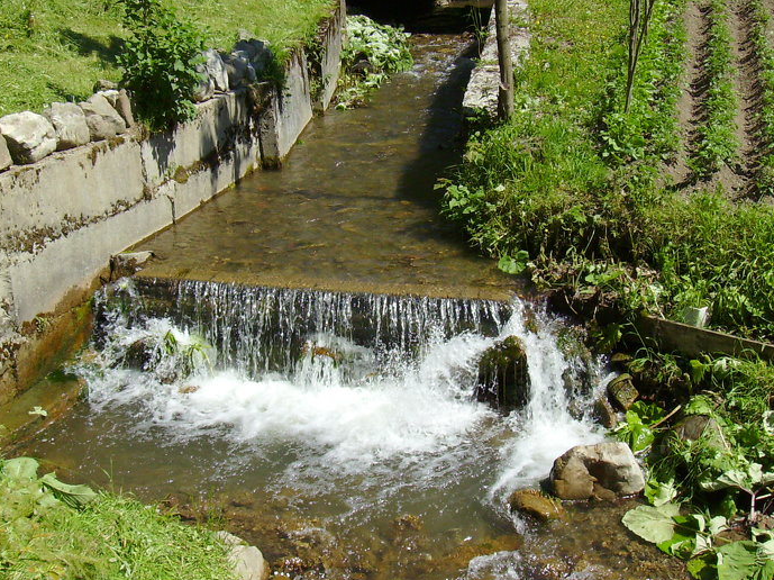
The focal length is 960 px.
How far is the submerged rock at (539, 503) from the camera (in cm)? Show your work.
Edges: (511, 493), (562, 516)
Real size: about 37.4 cm
Apparent size = sqrt((562 - 511)^2 + (516 - 493)^2) = 56 px
Depth = focal length * real size / apparent size = 960 * 37.4 / 56 = 641.1 cm
